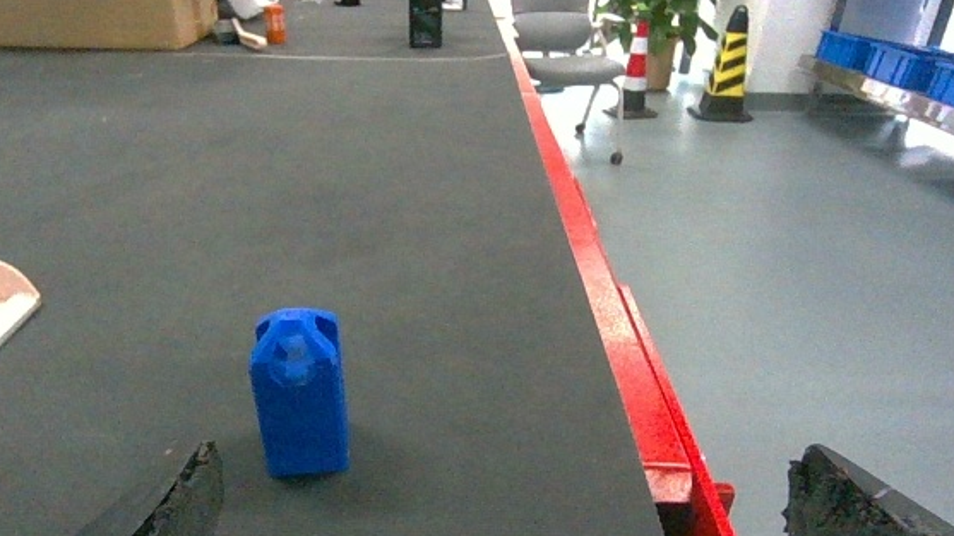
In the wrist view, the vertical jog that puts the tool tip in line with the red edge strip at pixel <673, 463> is 0.222 m down.
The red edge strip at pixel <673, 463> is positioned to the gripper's right.
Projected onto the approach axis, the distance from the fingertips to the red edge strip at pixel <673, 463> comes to 0.240 m.
